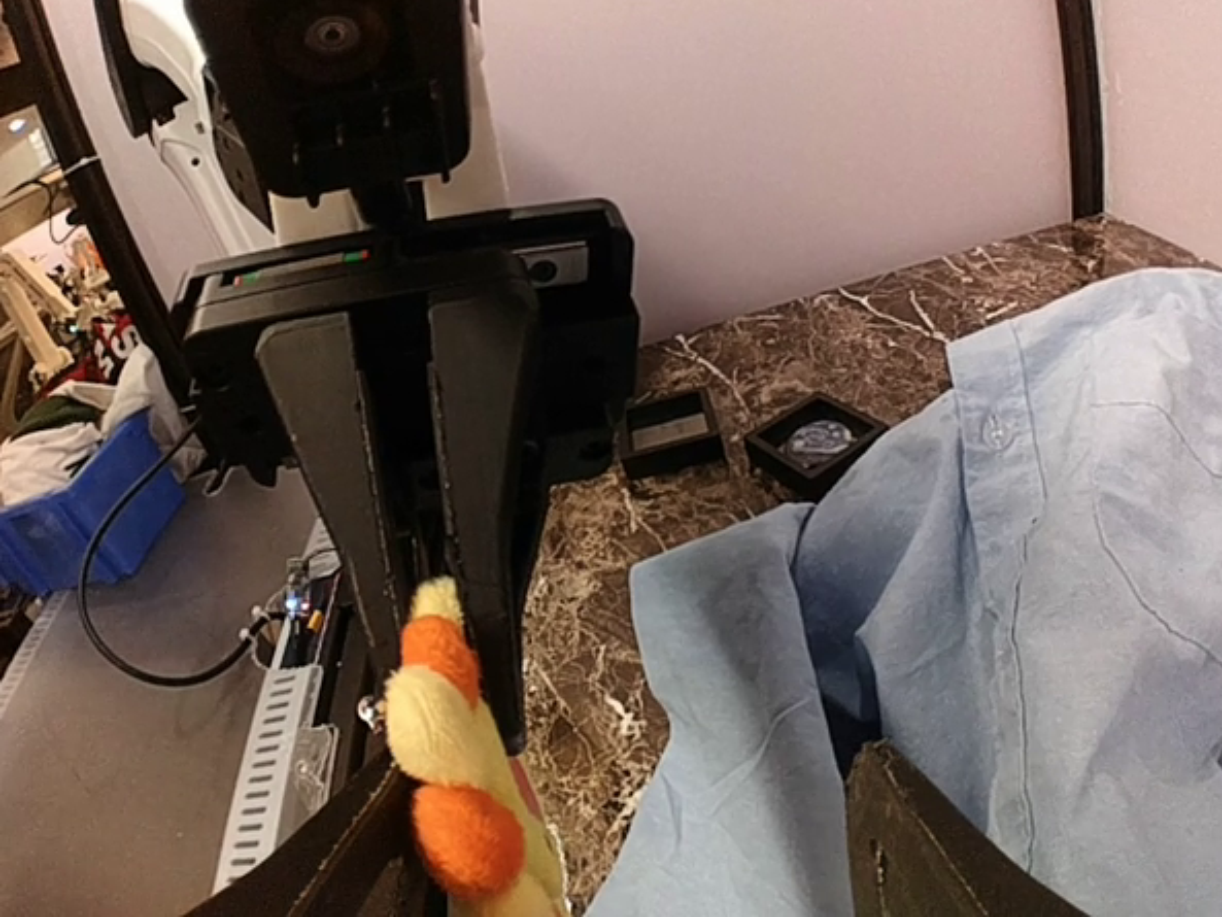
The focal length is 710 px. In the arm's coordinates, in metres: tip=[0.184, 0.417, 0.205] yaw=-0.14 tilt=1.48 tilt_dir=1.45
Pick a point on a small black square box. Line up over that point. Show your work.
Small black square box: at (808, 448)
Spot straight below the gripper: below the image
Gap right in the image ≈ 0.071 m
Gap up in the image ≈ 0.315 m
Image right, in the arm's axes = (cos(yaw), sin(yaw)) = (cos(-0.14), sin(-0.14)) = (0.990, -0.140)
Image up, in the arm's axes = (-sin(yaw), cos(yaw)) = (0.140, 0.990)
Move = gap right × image right + gap up × image up = 0.071 × (0.990, -0.140) + 0.315 × (0.140, 0.990) = (0.114, 0.302) m
New position = tip + move = (0.184, 0.417) + (0.114, 0.302) = (0.298, 0.719) m
Distance to move = √(0.114² + 0.302²) = 0.323 m
Lined up to begin with (within 0.02 m)? 0.323 ≥ 0.02, so no
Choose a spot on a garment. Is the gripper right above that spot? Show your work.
Garment: at (1033, 596)
Spot straight below the gripper: below the image
Gap right in the image ≈ 0.099 m
Gap up in the image ≈ 0.072 m
Image right, in the arm's axes = (cos(yaw), sin(yaw)) = (cos(-0.14), sin(-0.14)) = (0.990, -0.140)
Image up, in the arm's axes = (-sin(yaw), cos(yaw)) = (0.140, 0.990)
Move = gap right × image right + gap up × image up = 0.099 × (0.990, -0.140) + 0.072 × (0.140, 0.990) = (0.108, 0.057) m
New position = tip + move = (0.184, 0.417) + (0.108, 0.057) = (0.292, 0.474) m
Distance to move = √(0.108² + 0.057²) = 0.122 m
Lined up (within 0.02 m)? 0.122 ≥ 0.02, so no
